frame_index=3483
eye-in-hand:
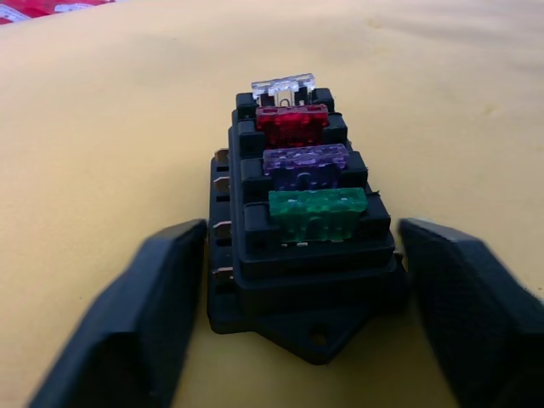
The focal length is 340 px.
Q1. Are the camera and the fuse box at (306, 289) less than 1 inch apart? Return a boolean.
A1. false

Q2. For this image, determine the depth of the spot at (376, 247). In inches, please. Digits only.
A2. 3.0

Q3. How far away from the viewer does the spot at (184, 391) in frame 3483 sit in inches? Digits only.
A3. 3.1

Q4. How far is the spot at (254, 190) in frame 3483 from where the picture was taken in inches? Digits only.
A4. 3.3

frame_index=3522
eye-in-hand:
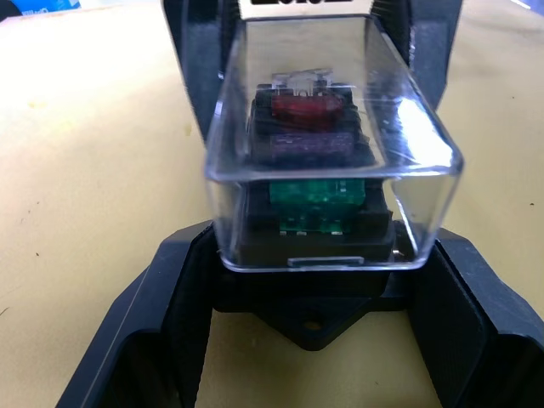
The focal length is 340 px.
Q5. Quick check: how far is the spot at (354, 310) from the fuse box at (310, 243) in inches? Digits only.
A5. 0.8

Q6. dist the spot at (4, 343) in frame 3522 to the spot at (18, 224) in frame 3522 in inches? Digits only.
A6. 2.1

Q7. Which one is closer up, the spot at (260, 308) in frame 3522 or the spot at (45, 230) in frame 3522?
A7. spot at (260, 308) in frame 3522

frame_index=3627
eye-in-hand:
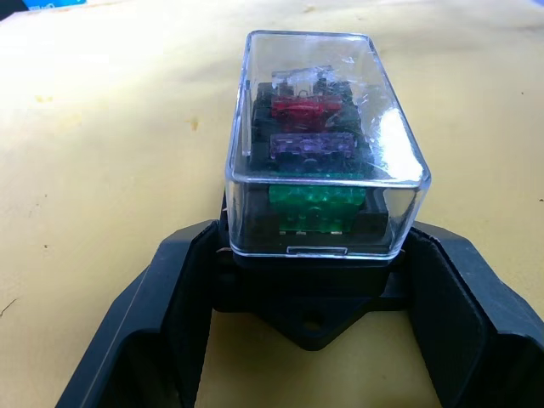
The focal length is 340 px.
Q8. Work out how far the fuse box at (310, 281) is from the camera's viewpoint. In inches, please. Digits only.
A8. 3.2

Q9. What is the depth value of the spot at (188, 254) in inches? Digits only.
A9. 2.8

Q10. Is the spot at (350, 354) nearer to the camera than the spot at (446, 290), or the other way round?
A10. spot at (446, 290)

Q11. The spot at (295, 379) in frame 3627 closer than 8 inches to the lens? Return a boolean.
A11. true

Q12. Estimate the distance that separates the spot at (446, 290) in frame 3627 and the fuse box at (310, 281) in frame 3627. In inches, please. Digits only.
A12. 1.1

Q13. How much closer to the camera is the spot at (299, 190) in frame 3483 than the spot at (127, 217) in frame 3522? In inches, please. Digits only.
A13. 1.6

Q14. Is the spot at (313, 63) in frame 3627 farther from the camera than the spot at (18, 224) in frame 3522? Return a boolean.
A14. false

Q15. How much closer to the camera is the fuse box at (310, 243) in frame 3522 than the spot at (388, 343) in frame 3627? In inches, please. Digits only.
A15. 0.8

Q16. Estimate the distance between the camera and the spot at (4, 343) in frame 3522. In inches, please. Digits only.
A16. 3.7

